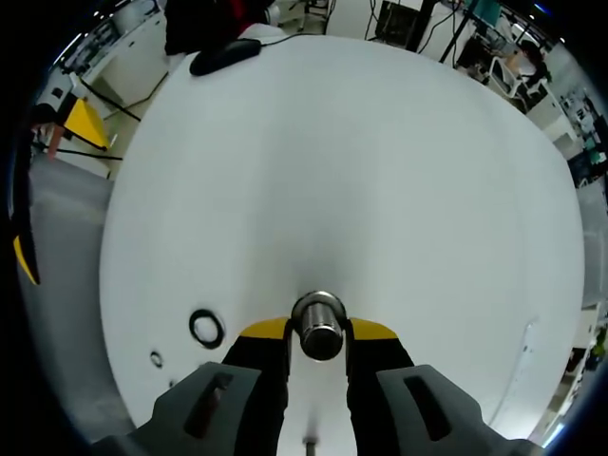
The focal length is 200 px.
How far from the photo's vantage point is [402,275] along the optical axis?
0.142 metres

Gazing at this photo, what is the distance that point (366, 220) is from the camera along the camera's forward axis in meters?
0.150

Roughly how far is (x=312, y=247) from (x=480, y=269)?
0.164 metres

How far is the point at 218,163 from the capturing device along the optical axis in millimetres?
160

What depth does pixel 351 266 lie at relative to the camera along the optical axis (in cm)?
14.4

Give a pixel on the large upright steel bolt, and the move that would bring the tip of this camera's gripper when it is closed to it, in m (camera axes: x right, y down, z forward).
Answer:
[320, 326], offset (0.000, -0.023, -0.049)

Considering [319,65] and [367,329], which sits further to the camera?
[319,65]

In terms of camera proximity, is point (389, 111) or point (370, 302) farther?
point (389, 111)

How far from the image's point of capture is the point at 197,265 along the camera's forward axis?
5.66 inches

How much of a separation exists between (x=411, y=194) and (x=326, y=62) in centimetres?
19.9

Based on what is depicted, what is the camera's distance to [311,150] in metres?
0.162

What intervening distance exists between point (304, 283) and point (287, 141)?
4.72 inches

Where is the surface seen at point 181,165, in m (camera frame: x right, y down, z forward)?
(-0.127, -0.065, 0.161)

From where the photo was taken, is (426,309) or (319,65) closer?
(426,309)

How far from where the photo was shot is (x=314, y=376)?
0.419ft

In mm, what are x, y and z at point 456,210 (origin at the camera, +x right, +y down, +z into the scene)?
(136, -21, 152)

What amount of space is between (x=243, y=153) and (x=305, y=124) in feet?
0.203

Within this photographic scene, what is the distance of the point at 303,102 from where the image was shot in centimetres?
17.3
